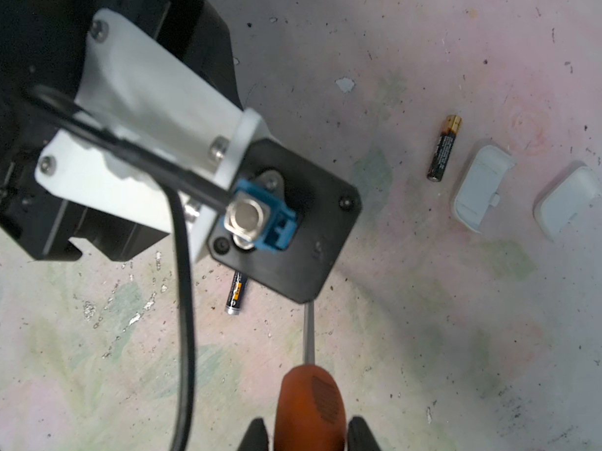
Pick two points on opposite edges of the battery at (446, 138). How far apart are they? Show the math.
Actual span ≈ 4.5 cm
Edge pixels: (433, 180), (454, 115)
Span in the image = sqrt((454 - 433)^2 + (180 - 115)^2) = 68 px
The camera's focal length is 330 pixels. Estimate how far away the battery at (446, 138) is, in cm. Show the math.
Distance = focal length * actual span / span in the image = 330 * 4.5 / 68 = 21.8 cm
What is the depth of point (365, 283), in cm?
23.4
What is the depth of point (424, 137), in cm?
23.7
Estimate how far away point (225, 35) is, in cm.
12.9
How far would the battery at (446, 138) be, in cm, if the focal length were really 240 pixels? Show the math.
Distance = focal length * actual span / span in the image = 240 * 4.5 / 68 = 15.9 cm
